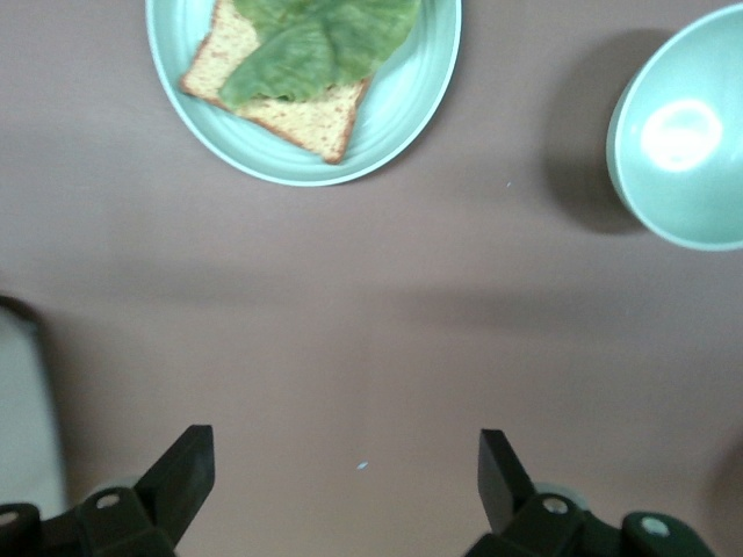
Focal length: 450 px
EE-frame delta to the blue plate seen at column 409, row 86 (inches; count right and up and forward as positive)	+1, +7, +6
